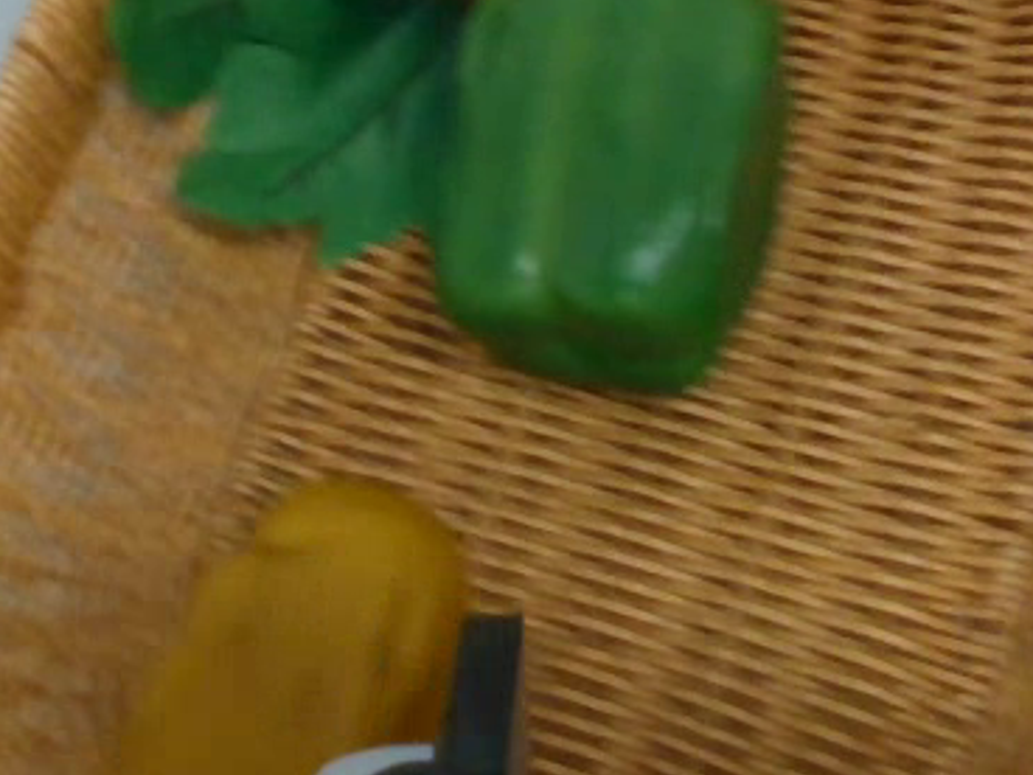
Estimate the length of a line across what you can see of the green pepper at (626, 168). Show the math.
Physical size ~ 6.5 cm
Opposite edges: (460, 144), (776, 191)
Size in pixels = sqrt((776 - 460)**2 + (191 - 144)**2) = 319 px
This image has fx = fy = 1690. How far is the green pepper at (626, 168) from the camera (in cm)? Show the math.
Depth = focal length * physical size / size in pixels = 1690 * 6.5 / 319 = 34.4 cm
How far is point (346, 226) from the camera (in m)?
0.389
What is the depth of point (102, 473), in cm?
36.4
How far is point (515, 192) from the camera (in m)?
0.321
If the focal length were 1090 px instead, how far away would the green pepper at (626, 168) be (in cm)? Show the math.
Depth = focal length * physical size / size in pixels = 1090 * 6.5 / 319 = 22.2 cm
